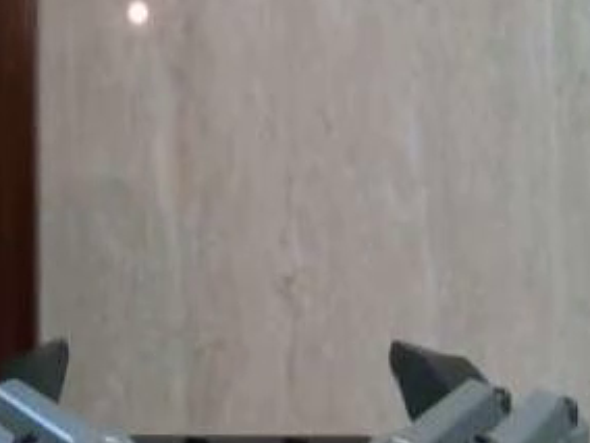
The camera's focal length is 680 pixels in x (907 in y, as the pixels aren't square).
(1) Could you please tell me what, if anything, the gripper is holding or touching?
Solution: The gripper's fingers are open and do not appear to be holding anything.
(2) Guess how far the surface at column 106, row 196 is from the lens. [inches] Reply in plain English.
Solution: By my estimate, the surface at column 106, row 196 is 13.6 inches from the camera.
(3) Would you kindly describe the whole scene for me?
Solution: The view is mostly filled by a smooth, beige-grey surface with faint streaks, like stone, and a small bright reflection near the top left. A dark reddish-brown strip runs along the left edge. Dark-tipped gripper fingers with grey parts show at the bottom left and bottom right.
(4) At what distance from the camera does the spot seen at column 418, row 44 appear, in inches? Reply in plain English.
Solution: In this image, the depth of the spot seen at column 418, row 44 is roughly 14.8 inches.
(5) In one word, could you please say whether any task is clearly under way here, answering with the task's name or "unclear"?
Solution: Unclear
